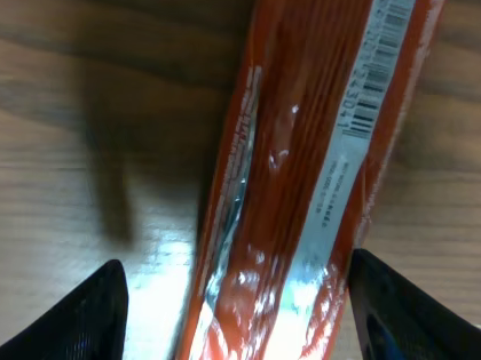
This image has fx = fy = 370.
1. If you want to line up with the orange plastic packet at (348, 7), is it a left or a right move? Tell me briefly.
The orange plastic packet at (348, 7)? right.
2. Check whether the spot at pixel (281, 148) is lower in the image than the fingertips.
No.
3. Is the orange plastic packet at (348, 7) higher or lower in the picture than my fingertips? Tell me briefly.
In the picture, the orange plastic packet at (348, 7) appears higher than the fingertips.
